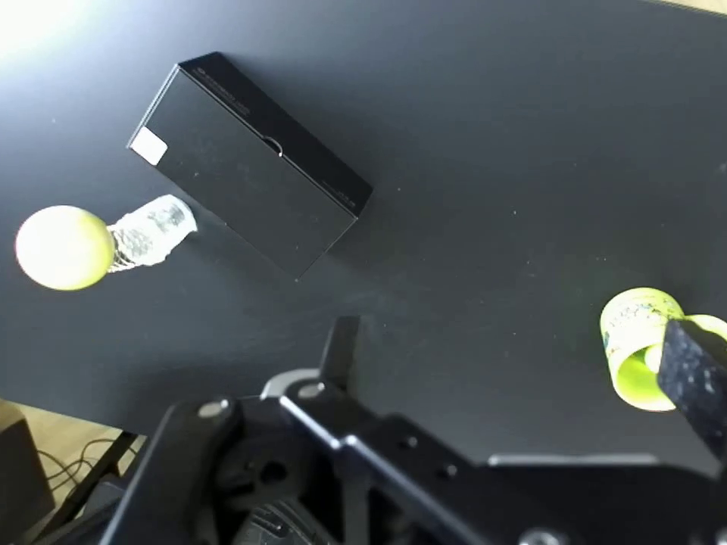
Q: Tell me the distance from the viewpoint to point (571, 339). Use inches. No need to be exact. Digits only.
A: 24
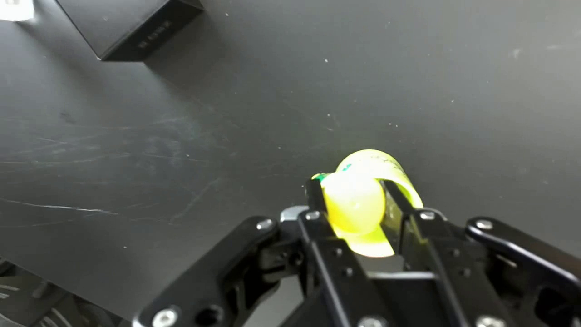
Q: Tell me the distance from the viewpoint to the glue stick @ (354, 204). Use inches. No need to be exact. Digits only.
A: 6
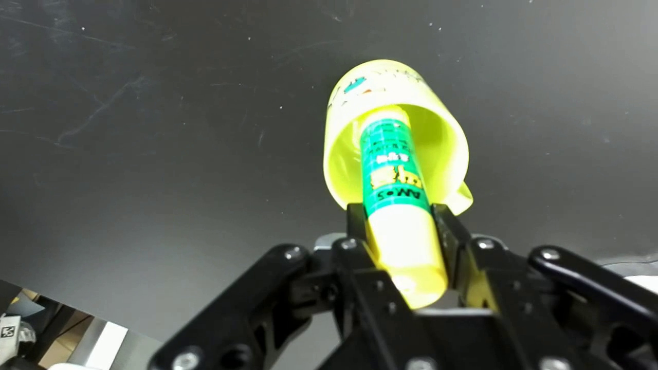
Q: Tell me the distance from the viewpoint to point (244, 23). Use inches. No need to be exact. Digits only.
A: 11
